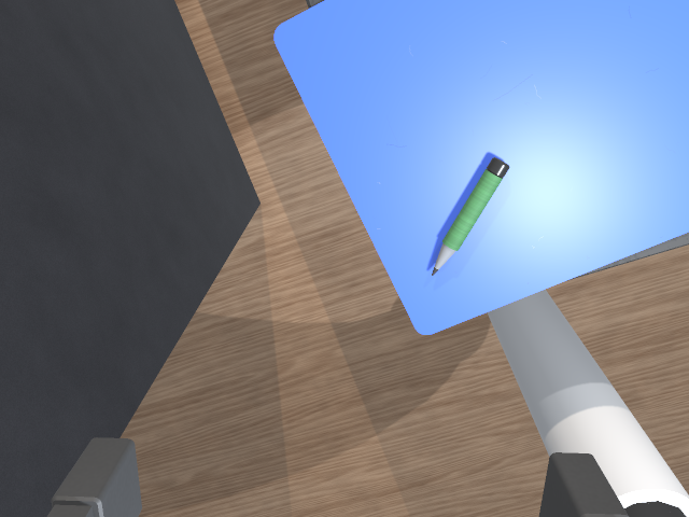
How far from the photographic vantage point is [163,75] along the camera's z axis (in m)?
0.78

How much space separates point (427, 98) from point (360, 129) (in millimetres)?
47

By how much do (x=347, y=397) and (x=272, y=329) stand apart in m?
0.22

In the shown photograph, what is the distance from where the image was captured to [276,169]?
1031 millimetres

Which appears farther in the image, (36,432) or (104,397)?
(104,397)

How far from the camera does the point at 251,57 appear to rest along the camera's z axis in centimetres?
96.2

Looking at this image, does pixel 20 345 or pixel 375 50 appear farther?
pixel 20 345

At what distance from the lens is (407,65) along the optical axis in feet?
1.17

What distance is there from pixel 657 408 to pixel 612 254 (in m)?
0.97

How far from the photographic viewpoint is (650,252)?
39.6 cm

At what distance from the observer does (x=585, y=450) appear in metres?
0.51

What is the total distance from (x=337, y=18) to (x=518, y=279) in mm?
211

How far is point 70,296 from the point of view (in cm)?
44.4

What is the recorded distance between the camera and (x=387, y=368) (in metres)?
1.18

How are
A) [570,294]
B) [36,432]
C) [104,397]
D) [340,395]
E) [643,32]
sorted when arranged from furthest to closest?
[340,395] → [570,294] → [104,397] → [36,432] → [643,32]

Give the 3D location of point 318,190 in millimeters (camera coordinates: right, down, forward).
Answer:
(-48, -123, 1042)

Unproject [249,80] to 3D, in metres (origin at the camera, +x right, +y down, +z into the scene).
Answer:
(-0.161, -0.301, 0.976)
